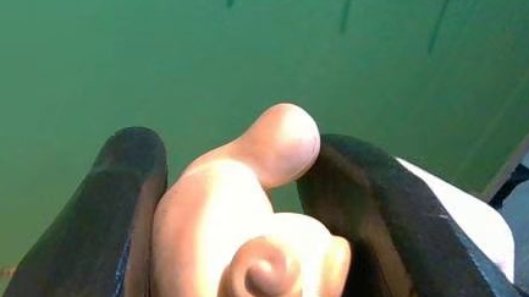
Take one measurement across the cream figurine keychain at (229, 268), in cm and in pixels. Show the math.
Real span ≈ 3.0 cm
Edges: (151, 290), (340, 238)
Apparent span = sqrt((340 - 151)^2 + (290 - 238)^2) = 196 px
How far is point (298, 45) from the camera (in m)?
0.347
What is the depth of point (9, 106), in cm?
28.4
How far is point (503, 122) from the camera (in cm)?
51.8
